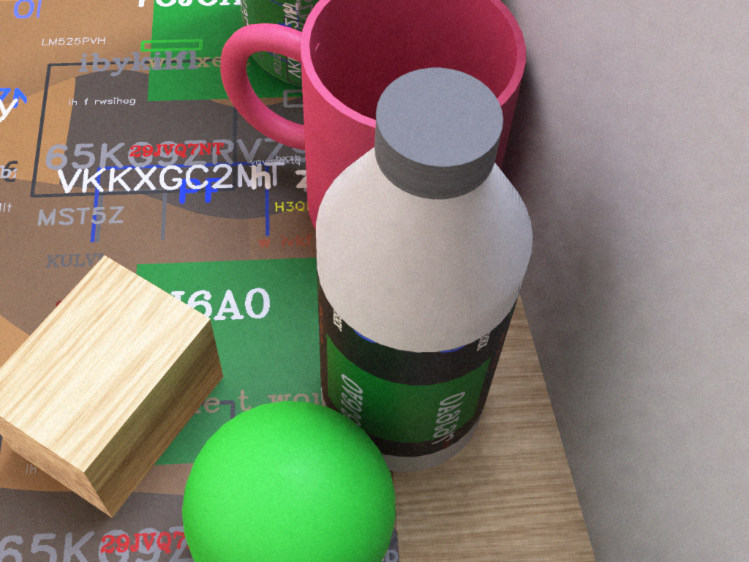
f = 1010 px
Compute the norm of the vector from the ball at (289, 489) to the block at (107, 383).
[a] 2 in
[b] 11 in
[c] 3 in
[d] 6 in
Answer: [c]
What depth would a depth sensor at the camera report for the bottle at (420, 269)?
[a] 10 in
[b] 6 in
Answer: [a]
How far is the block at (107, 383) from me, looking through this camera?
[a] 7 in
[b] 3 in
[c] 25 in
[d] 13 in
Answer: [d]
For this image, determine the depth of the ball at (289, 489).
[a] 53 in
[b] 11 in
[c] 114 in
[d] 24 in
Answer: [b]
Guess how far the surface at (720, 133) is from the lens.
[a] 4 in
[b] 13 in
[c] 6 in
[d] 8 in
Answer: [d]
